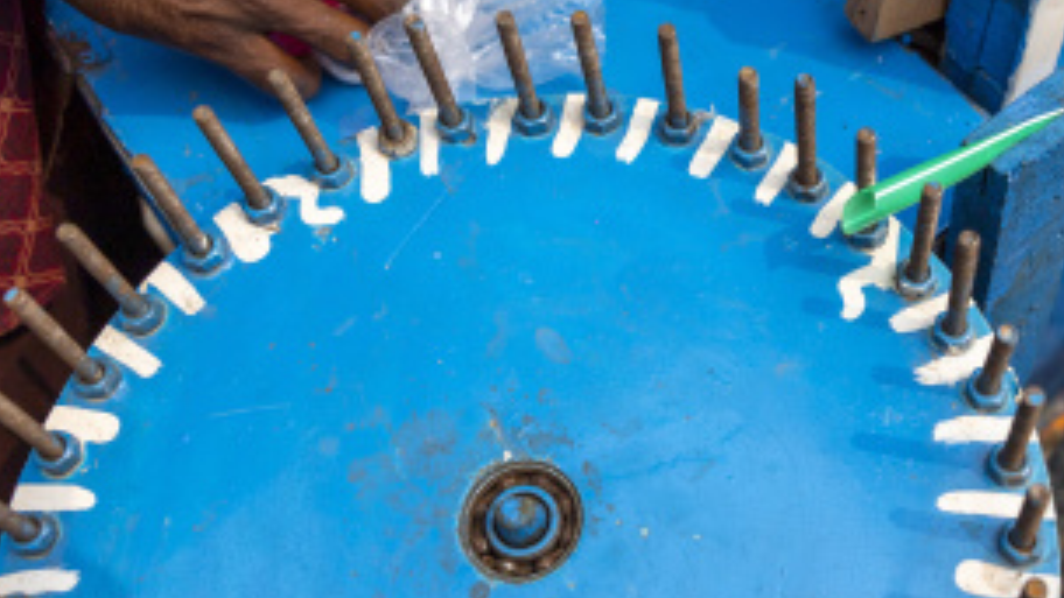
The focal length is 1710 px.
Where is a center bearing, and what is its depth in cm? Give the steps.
Pixel: (523, 522)
Opposite edges: (474, 564), (568, 480)
Size in the image = sqrt((568 - 474)**2 + (564 - 480)**2) = 126 px
Actual size ~ 4.9 cm
Depth = focal length * actual size / size in the image = 1710 * 4.9 / 126 = 66.5 cm
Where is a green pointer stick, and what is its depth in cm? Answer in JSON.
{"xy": [1006, 141], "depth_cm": 74.1}
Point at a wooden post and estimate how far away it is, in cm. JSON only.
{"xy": [1030, 204], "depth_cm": 75.5}
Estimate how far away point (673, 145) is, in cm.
76.4
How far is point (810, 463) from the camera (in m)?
0.67
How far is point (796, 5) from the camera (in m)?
0.89
